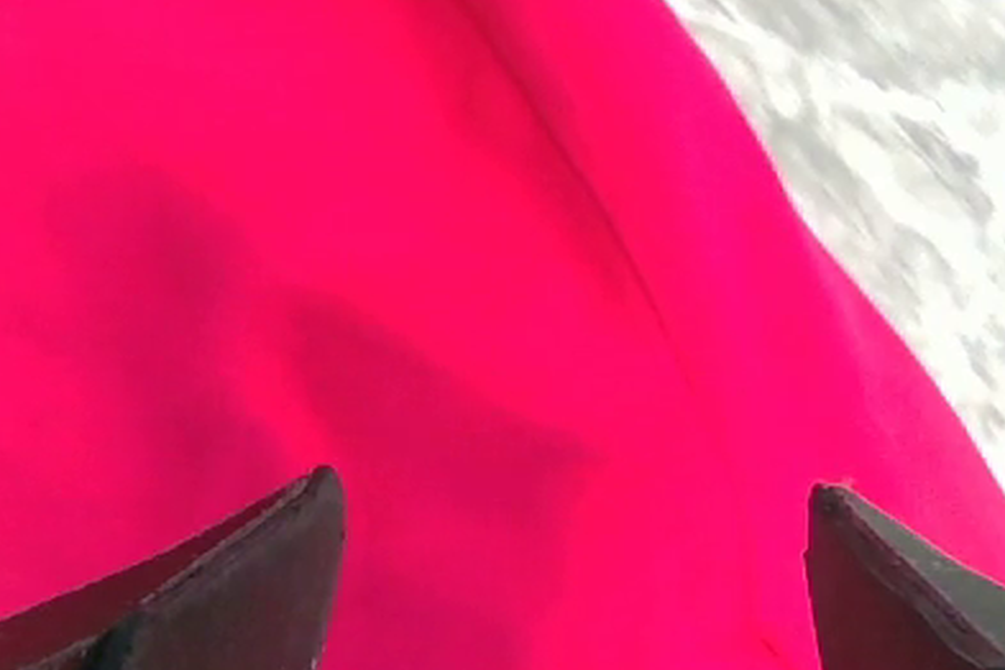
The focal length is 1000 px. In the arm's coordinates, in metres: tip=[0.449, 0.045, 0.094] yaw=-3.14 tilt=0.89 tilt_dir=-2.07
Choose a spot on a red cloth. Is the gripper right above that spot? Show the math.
Red cloth: pixel (259, 126)
Spot straight below the gripper: (406, 425)
Error right in the picture ≈ -0.029 m
Error up in the picture ≈ 0.060 m
Picture right, in the arm's axes = (cos(yaw), sin(yaw)) = (cos(-3.14), sin(-3.14)) = (-1.000, -0.002)
Picture up, in the arm's axes = (-sin(yaw), cos(yaw)) = (0.002, -1.000)
Move = error right * picture right + error up * picture up = -0.029 * (-1.000, -0.002) + 0.060 * (0.002, -1.000) = (0.029, -0.060) m
Goal = tip + move = (0.449, 0.045) + (0.029, -0.060) = (0.478, -0.015) m
Length of the move = sqrt(0.029^2 + (-0.060)^2) = 0.067 m
Lined up (within 0.02 m)? 0.067 >= 0.02, so no
